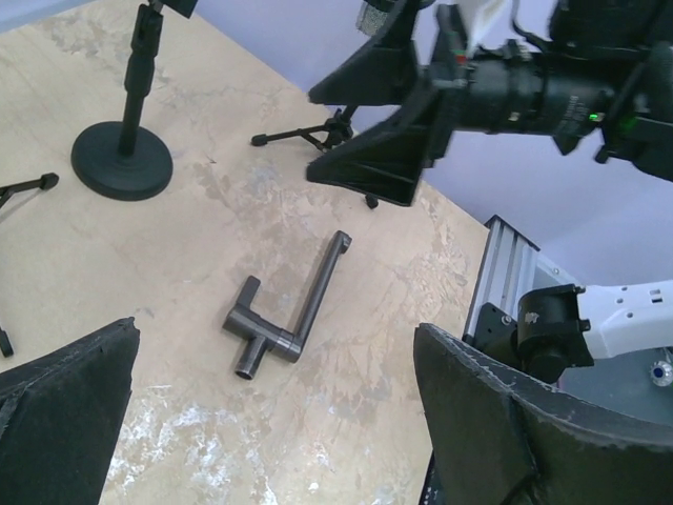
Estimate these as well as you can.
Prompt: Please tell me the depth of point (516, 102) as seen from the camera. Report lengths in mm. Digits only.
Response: 309

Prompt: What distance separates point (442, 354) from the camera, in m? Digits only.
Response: 0.12

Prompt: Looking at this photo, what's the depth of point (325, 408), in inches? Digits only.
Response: 18

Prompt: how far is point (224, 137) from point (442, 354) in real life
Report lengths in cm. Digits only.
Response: 55

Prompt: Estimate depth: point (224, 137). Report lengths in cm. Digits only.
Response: 61

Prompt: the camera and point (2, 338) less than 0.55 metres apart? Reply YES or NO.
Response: YES.

